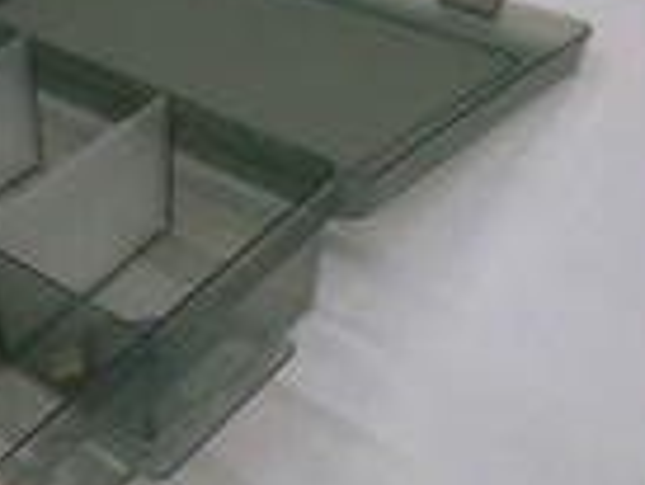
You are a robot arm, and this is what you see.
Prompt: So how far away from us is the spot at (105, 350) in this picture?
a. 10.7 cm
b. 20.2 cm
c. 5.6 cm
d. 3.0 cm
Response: b

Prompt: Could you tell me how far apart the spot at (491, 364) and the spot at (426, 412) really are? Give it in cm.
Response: 2.2 cm

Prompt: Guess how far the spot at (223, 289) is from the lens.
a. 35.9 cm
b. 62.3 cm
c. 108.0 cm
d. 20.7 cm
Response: d

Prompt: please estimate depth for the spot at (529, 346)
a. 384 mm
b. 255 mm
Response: b

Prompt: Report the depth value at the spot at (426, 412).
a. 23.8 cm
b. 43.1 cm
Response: a

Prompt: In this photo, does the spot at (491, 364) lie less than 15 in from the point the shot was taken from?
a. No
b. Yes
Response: b

